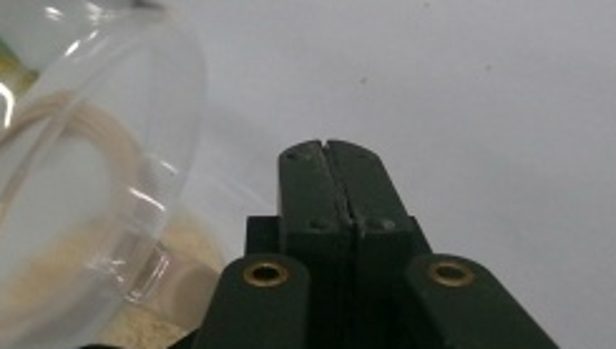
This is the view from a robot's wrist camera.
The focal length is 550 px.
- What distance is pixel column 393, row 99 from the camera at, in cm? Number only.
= 26.1
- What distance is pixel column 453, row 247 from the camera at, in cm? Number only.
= 22.2
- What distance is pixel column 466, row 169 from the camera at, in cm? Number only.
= 23.7
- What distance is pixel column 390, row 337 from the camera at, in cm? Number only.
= 8.4
